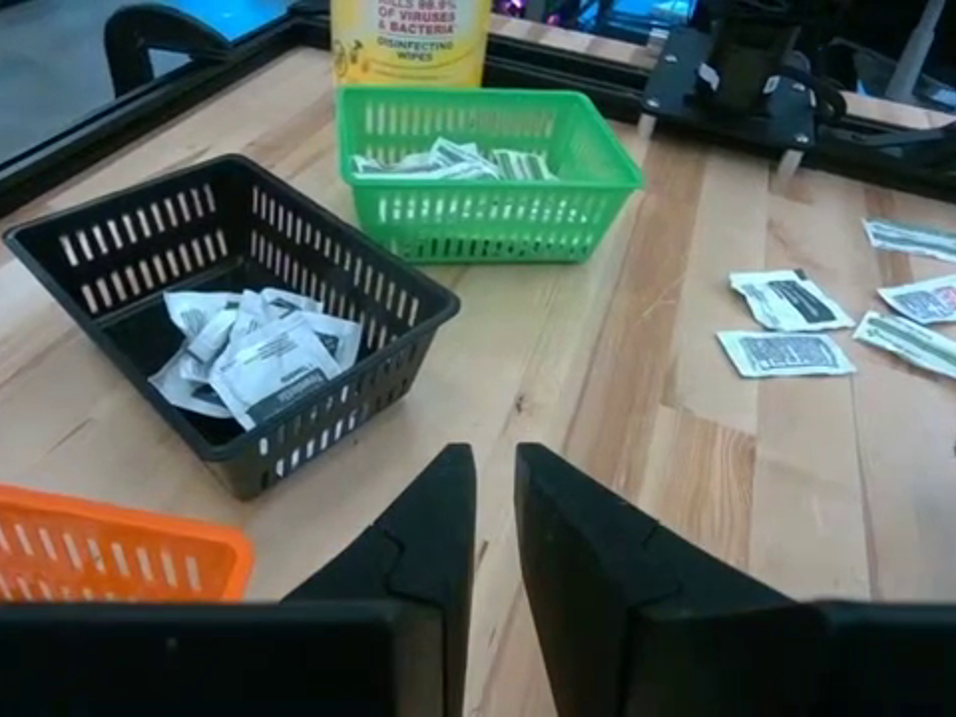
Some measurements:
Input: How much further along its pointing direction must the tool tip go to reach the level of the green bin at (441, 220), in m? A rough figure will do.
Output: 0.24 meters
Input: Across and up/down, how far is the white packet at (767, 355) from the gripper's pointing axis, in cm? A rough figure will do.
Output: 16 centimeters to the right, then 5 centimeters down
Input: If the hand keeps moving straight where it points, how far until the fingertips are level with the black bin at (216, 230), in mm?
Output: 234 millimeters
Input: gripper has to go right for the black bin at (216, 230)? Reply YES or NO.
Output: NO
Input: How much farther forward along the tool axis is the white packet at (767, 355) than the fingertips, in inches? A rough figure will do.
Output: 8 inches
